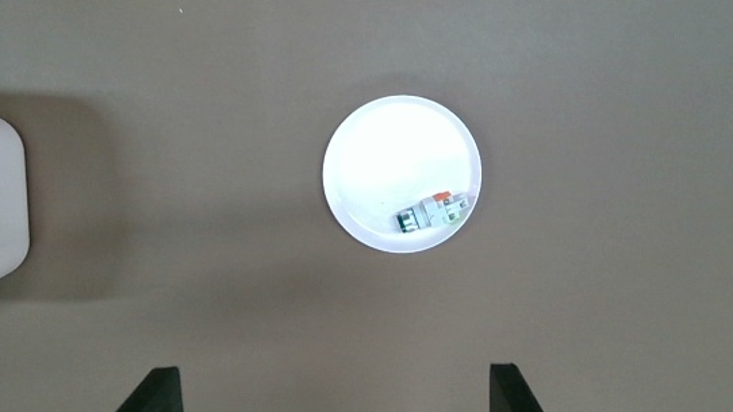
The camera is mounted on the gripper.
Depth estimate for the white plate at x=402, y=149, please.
24.4in.
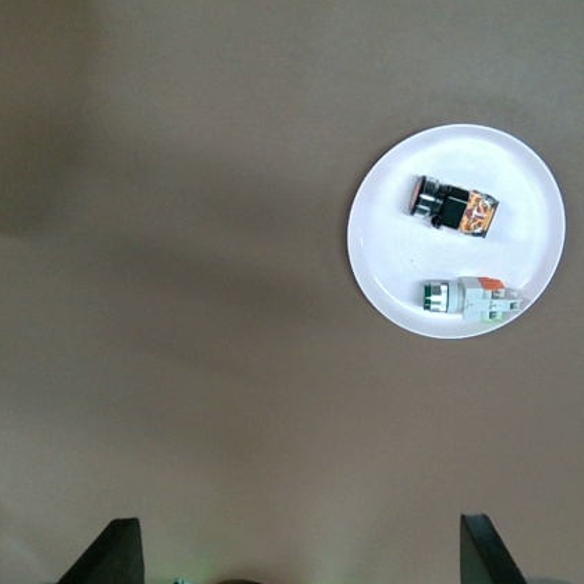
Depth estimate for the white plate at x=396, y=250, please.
19.0in.
